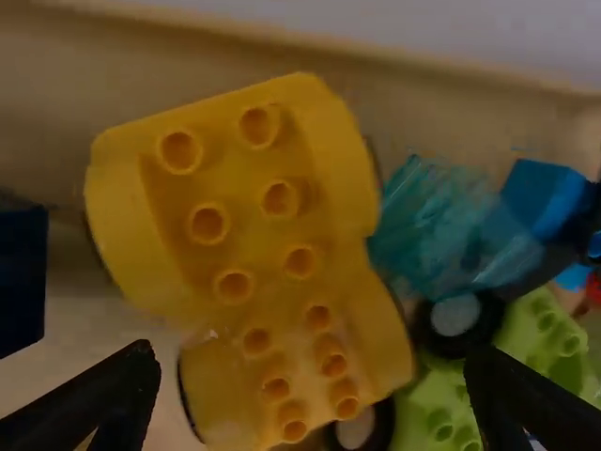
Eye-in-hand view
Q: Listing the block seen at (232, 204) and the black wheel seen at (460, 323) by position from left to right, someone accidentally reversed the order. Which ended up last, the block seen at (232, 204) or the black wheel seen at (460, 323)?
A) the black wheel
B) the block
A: B
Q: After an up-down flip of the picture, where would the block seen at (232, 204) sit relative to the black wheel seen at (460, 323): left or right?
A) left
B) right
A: A
